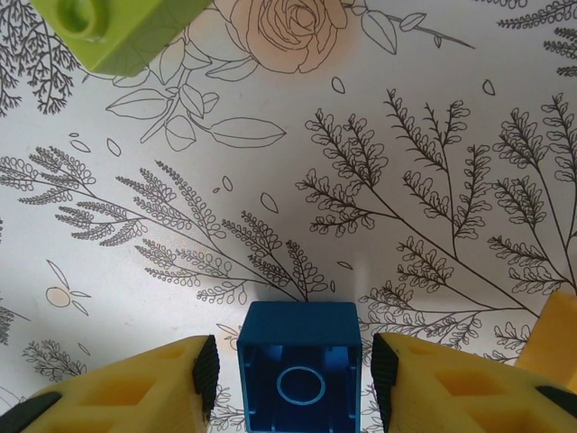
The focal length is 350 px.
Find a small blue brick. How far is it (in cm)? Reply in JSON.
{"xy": [299, 347], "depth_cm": 9.6}
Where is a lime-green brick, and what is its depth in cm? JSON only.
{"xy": [114, 36], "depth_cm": 7.4}
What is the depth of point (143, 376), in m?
0.07
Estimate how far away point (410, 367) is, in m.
0.07
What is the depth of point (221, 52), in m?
0.09
